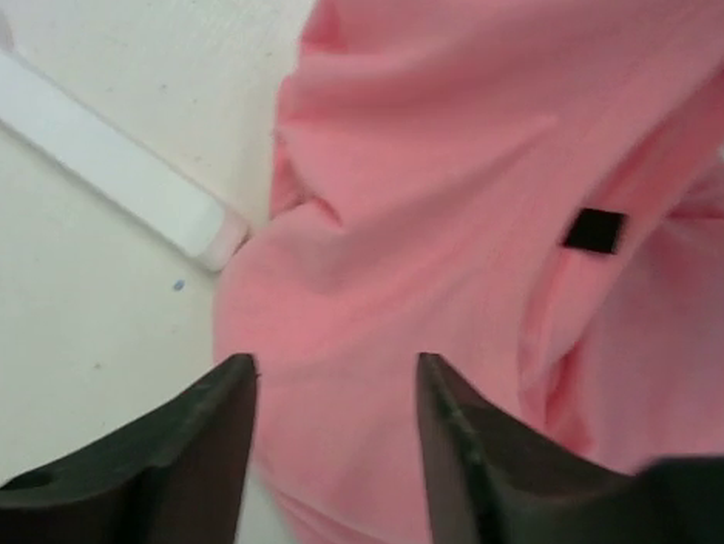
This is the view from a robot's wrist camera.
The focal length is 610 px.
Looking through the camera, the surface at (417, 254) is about 0.243 metres away.
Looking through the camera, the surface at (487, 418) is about 0.097 metres away.
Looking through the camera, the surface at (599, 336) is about 0.254 metres away.
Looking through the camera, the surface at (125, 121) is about 0.309 metres away.
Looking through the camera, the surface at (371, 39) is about 0.229 metres away.
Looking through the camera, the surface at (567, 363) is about 0.257 metres away.
